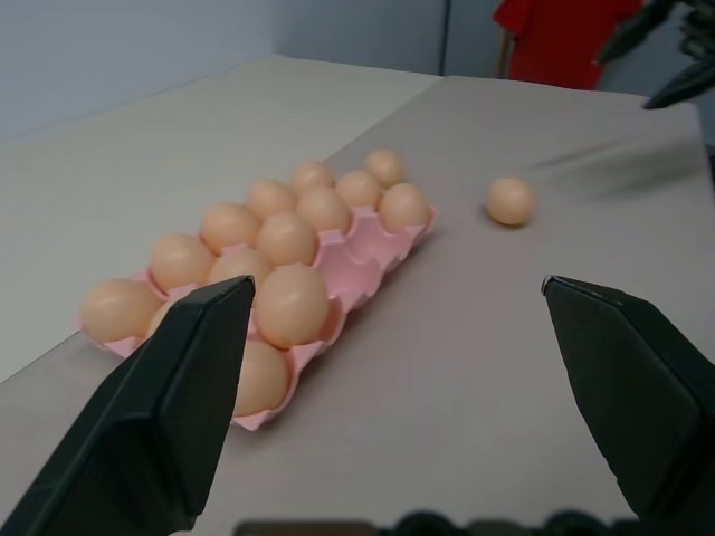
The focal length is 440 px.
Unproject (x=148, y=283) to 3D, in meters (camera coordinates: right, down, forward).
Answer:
(-0.132, 0.008, 0.277)

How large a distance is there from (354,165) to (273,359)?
0.303 meters

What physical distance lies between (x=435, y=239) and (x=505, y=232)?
0.060m

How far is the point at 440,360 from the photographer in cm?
26.5

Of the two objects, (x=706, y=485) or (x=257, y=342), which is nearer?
(x=706, y=485)

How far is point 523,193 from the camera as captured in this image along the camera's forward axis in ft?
1.195

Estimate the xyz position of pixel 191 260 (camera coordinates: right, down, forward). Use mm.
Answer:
(-106, -6, 282)

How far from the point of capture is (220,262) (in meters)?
0.267

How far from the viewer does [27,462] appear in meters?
0.217

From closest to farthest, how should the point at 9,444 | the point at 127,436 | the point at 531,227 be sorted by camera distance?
the point at 127,436 < the point at 9,444 < the point at 531,227

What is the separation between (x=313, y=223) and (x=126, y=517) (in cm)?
26.9

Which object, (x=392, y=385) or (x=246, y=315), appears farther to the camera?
(x=392, y=385)

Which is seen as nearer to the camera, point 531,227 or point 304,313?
point 304,313

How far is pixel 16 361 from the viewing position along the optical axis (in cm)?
27.0

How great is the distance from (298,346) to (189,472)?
170mm

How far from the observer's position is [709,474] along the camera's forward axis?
0.061 metres

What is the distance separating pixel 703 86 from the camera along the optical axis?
32.4 cm

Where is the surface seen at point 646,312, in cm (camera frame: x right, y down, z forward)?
(5.0, 0.7, 7.5)

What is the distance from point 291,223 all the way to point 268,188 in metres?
0.064

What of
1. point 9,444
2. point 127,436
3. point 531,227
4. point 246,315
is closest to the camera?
point 127,436

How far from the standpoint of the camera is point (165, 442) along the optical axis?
6.1 centimetres

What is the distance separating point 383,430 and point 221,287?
6.51 inches

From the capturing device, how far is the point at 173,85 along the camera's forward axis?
30.32 inches
